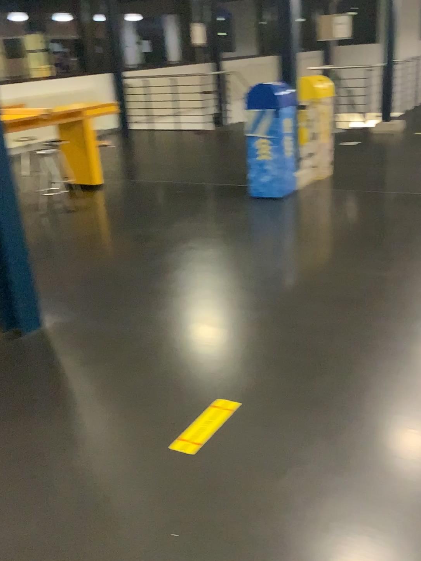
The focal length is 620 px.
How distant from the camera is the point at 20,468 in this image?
233cm

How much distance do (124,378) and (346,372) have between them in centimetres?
104

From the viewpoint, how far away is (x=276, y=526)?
1.93 m

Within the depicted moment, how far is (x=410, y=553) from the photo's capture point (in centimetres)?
178

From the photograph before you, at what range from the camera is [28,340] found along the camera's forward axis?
340 centimetres

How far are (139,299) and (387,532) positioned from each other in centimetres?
233

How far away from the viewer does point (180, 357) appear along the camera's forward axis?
309cm

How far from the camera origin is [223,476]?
218 centimetres

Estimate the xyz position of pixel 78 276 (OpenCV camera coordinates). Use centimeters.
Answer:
(-92, -3, 436)

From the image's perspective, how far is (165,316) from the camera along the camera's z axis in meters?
3.59

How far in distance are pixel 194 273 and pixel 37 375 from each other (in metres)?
1.51

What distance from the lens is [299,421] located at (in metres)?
2.48

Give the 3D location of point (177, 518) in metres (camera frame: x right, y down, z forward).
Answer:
(-0.11, 0.78, 2.01)

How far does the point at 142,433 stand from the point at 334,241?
2674mm

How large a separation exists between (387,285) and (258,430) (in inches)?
67.9

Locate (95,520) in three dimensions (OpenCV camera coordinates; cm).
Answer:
(-38, 79, 202)

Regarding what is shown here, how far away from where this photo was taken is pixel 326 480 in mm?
2125

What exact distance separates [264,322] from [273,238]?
1556 mm
